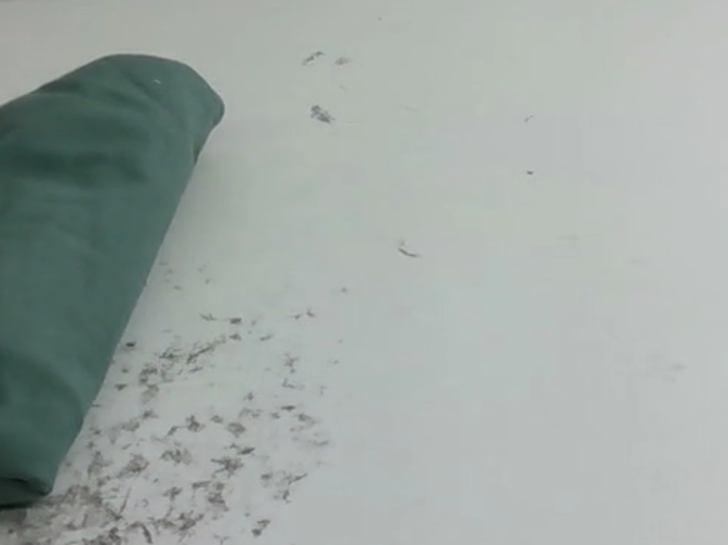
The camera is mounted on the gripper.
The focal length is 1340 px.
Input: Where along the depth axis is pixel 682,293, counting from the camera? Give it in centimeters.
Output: approximately 43.5 cm
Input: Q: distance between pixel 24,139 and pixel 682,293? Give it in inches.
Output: approximately 9.2 in
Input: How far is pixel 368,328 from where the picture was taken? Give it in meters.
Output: approximately 0.440 m
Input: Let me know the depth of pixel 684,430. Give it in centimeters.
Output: approximately 37.4 cm
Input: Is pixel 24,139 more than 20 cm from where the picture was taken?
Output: yes
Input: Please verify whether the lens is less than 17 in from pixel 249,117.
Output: no
